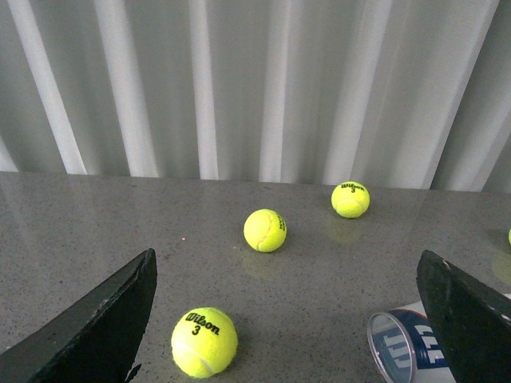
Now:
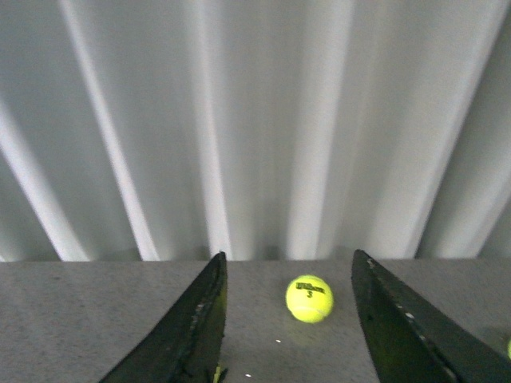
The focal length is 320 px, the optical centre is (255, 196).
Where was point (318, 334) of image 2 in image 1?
[357, 226]
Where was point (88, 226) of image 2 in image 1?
[162, 142]
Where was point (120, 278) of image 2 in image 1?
[188, 187]
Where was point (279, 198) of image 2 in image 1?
[324, 123]
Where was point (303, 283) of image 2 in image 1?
[348, 184]
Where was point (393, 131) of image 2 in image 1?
[422, 65]
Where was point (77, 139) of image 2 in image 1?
[169, 60]
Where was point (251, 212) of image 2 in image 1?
[302, 134]
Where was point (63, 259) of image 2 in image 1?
[135, 173]
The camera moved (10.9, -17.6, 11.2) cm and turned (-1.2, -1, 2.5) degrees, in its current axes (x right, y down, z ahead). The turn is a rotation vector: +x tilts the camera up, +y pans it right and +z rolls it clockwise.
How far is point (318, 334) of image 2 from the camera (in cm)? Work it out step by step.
Same point in image 1: (357, 226)
Lens distortion: small
Without the rotation = (357, 226) rotated by (1.2, 1, -2.5) degrees = (364, 215)
Shift in y = 215 − 334 = -119 px
Pixels from centre = 215 − 196 = 19 px
Depth = (focal length × move down − pixels from centre × move ahead) / shift = (320 × (-17.6) − 19 × 11.2) / (-119) = (-5632 − 212.8) / (-119) = -5844.8 / (-119) = 49.1 cm
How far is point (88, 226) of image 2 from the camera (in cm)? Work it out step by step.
Same point in image 1: (162, 142)
Lens distortion: small
Without the rotation = (162, 142) rotated by (1.2, 1, -2.5) degrees = (165, 139)
Shift in y = 139 − 226 = -87 px
Pixels from centre = 139 − 196 = -57 px
Depth = (focal length × move down − pixels from centre × move ahead) / shift = (320 × (-17.6) − (-57) × 11.2) / (-87) = (-5632 − (-638.4)) / (-87) = -4993.6 / (-87) = 57.4 cm
